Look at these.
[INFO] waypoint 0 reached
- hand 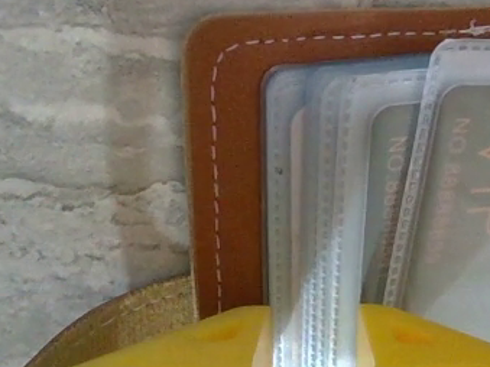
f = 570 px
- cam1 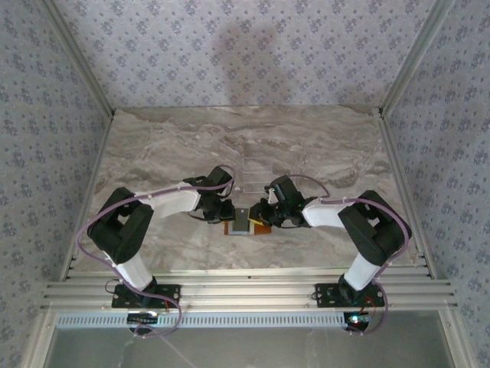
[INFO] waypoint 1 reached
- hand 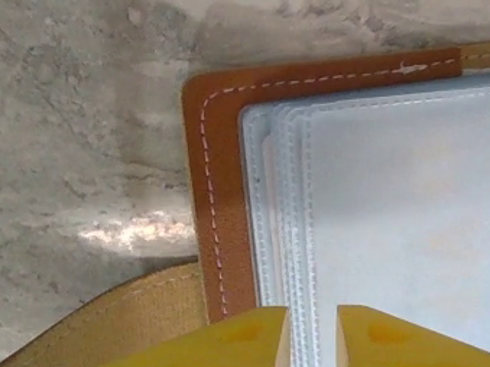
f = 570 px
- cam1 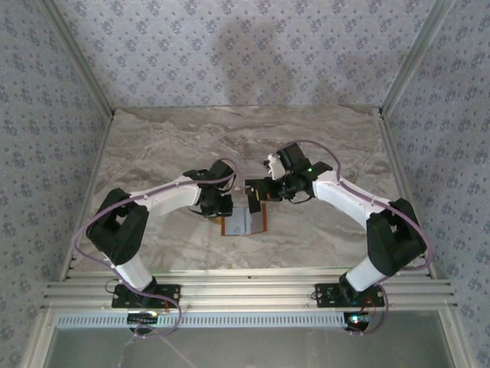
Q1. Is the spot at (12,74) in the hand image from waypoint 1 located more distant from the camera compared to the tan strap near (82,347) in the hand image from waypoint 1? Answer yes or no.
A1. No

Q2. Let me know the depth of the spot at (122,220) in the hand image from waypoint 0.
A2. 88 millimeters

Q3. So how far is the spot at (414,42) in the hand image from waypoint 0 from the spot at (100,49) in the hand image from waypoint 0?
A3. 45 millimeters

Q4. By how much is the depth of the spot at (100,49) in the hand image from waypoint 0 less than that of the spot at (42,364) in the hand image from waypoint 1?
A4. 51 millimeters

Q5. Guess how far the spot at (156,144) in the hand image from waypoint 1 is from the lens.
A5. 114 millimeters

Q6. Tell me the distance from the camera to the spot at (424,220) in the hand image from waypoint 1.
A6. 115 millimeters

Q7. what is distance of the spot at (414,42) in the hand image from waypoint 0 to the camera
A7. 81 millimeters

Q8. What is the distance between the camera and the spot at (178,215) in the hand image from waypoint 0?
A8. 90 millimeters

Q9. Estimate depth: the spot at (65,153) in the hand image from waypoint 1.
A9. 113 millimeters

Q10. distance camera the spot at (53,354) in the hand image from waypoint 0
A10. 88 millimeters

